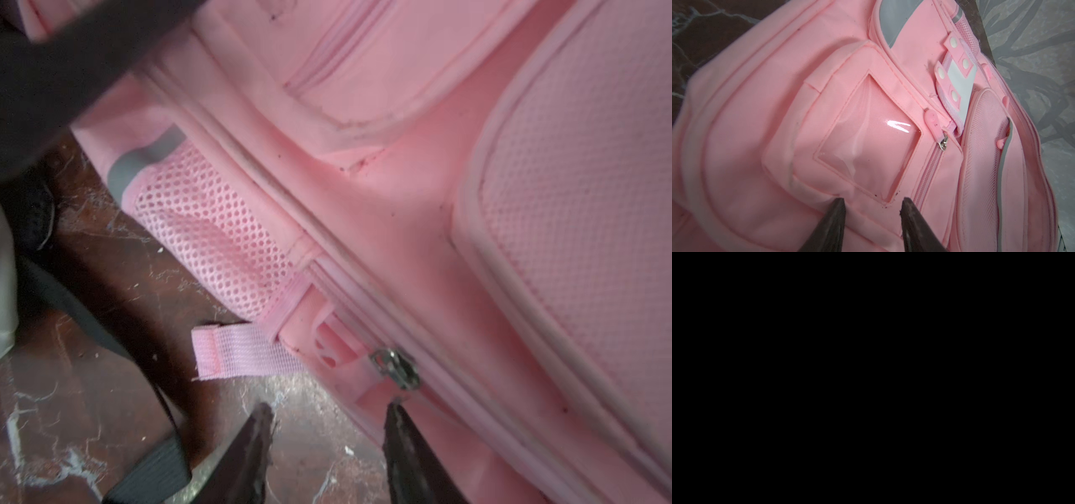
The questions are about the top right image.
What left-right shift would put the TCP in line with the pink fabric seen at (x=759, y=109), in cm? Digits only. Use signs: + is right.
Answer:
-6.4
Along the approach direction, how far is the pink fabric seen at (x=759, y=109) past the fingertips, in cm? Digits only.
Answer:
1.3
